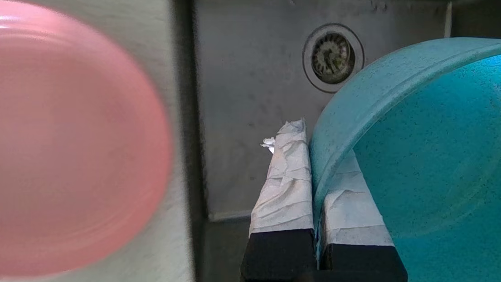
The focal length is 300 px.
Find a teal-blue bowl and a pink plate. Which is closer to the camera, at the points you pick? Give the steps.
Teal-blue bowl: pixel (449, 115), depth: about 13.7 cm
Pink plate: pixel (80, 145), depth: about 23.5 cm
Depths: 13.7 < 23.5
Closer to the camera: teal-blue bowl
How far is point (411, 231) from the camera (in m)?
0.155
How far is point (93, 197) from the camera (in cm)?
24.0
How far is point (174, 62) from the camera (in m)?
0.252
